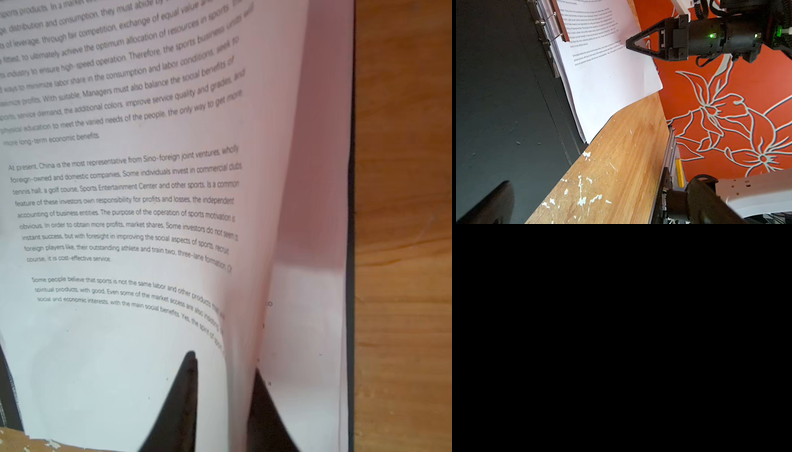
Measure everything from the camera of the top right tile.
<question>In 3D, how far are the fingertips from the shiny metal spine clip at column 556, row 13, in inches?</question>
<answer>about 7.6 in</answer>
